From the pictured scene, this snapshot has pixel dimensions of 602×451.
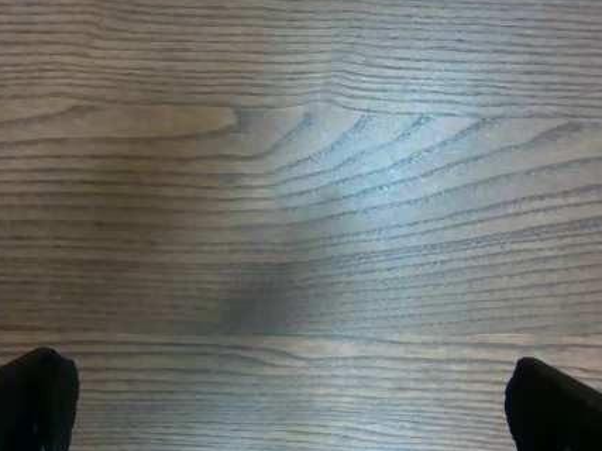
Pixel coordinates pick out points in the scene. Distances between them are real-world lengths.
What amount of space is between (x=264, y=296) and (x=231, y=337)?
1.15 inches

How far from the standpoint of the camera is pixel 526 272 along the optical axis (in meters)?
0.259

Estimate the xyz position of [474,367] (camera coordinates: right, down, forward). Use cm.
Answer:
(9.8, 8.0, 26.4)

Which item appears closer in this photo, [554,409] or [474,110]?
[554,409]

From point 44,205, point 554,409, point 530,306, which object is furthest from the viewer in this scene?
point 530,306

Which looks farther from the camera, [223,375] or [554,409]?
[223,375]

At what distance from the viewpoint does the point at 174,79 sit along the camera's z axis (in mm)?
236

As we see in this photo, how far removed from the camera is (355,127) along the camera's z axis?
24.5 cm

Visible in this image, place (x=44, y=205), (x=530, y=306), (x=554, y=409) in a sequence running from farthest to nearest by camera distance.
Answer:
(x=530, y=306), (x=44, y=205), (x=554, y=409)

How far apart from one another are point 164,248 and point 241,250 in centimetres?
4.2

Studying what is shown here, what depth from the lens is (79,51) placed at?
0.232 meters

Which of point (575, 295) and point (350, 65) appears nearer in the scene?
point (350, 65)

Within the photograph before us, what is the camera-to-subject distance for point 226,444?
0.260 metres

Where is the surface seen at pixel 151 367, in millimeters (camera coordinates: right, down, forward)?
(-83, 78, 253)

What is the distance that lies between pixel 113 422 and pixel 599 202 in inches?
11.73

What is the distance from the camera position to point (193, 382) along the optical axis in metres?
0.255

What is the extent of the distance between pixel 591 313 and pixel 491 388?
71 mm

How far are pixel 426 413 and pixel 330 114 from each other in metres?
0.177

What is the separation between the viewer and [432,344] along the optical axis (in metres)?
0.261

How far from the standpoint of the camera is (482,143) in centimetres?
24.9

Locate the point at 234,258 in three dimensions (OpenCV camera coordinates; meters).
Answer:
(-0.036, 0.018, 0.249)

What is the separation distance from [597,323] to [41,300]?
0.311 meters

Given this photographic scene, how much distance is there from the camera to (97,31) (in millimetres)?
231
